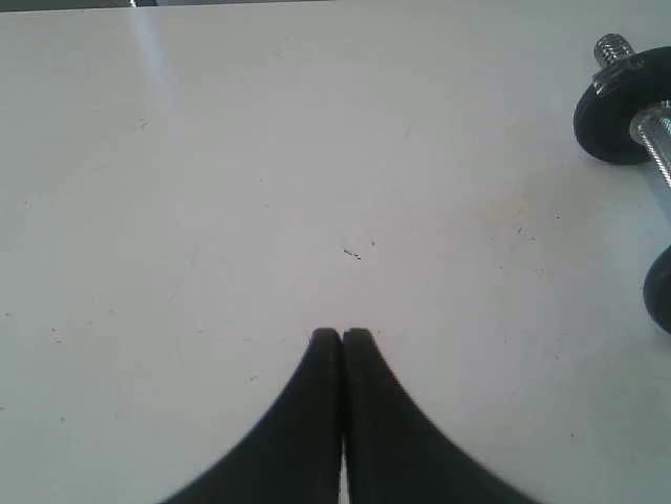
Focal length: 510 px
What's the distance from my viewpoint to pixel (137, 205) in mm?
Answer: 367 millimetres
what is distance of pixel (613, 268) to the camera
(in mm)
Answer: 298 millimetres
Let me know the depth of the dumbbell bar at (655, 135). (in mm)
Answer: 325 millimetres
Let me know the depth of pixel (122, 248). (in mm)
Answer: 332 millimetres
Which is further off, pixel (283, 58) or pixel (161, 180)?
Answer: pixel (283, 58)
